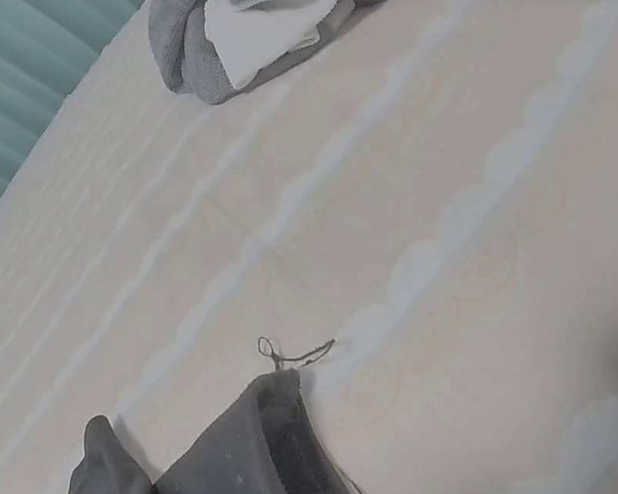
Which is farther away in this picture, point (212, 152) or point (105, 8)?

point (105, 8)

How far from the camera would you say point (291, 113) is?

approximately 24.5 centimetres

Let me know the depth of point (81, 212).

approximately 38.3 centimetres

